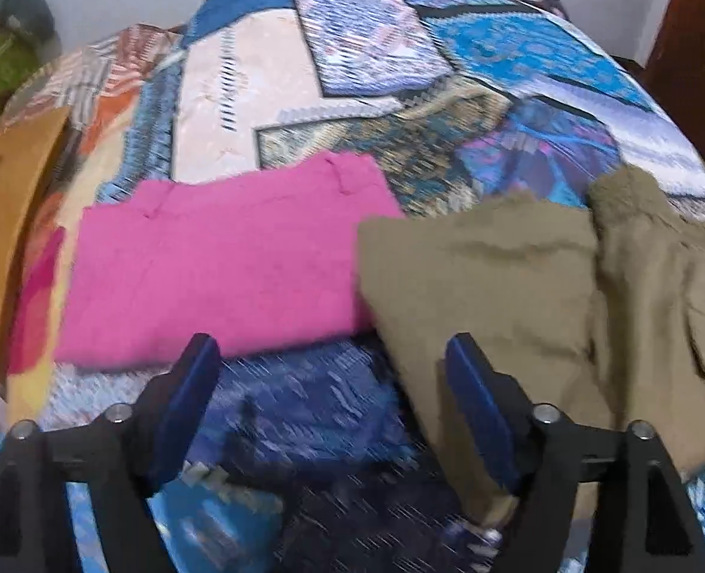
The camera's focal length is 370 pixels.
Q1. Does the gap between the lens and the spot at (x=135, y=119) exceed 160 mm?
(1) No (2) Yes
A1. 2

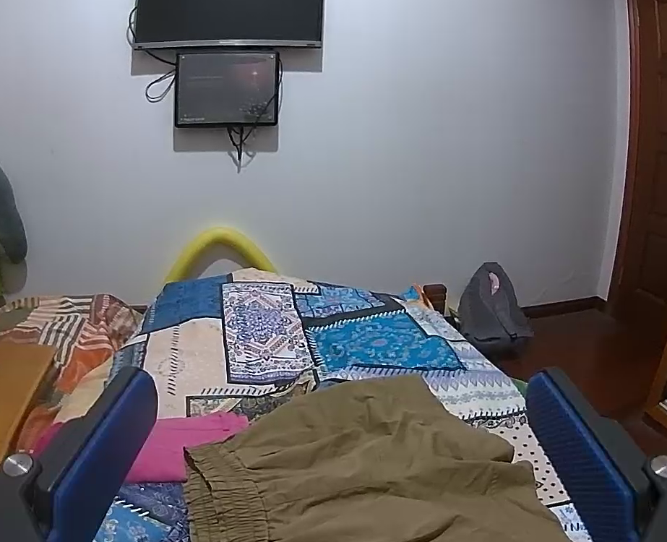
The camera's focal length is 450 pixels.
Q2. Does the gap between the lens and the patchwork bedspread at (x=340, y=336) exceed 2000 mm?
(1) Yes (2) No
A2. 2

